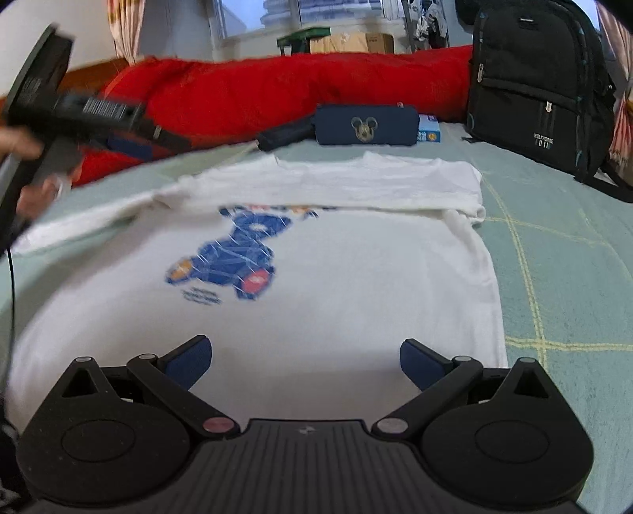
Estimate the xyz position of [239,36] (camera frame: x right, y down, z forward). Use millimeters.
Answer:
(-574, -2062, 1927)

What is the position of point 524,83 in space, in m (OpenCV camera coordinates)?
(0.426, -0.368, 0.363)

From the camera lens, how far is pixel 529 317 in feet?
0.523

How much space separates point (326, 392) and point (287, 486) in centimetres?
11.2

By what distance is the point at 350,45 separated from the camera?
4.485 feet

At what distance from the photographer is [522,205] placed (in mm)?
276

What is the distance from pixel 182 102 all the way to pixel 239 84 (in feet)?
0.607

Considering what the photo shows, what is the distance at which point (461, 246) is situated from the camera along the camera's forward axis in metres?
0.212

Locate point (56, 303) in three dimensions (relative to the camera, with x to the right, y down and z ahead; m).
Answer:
(-0.275, 0.034, 0.239)

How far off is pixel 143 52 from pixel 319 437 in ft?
7.377

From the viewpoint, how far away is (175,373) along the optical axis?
0.090 meters

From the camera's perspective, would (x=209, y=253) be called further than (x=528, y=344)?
Yes

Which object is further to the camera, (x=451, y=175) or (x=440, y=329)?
(x=451, y=175)

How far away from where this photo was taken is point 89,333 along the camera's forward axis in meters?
0.200

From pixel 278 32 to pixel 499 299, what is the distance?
2630 mm

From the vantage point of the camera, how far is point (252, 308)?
20.3cm

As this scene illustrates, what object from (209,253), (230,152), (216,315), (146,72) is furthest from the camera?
(146,72)

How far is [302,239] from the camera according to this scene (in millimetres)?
260

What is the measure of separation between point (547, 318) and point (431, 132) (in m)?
0.455

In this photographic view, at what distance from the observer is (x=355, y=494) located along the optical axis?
3.7 cm

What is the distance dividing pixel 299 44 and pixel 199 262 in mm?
1870

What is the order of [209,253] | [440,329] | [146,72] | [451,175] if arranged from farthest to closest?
[146,72]
[451,175]
[209,253]
[440,329]

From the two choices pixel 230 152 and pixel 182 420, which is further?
pixel 230 152
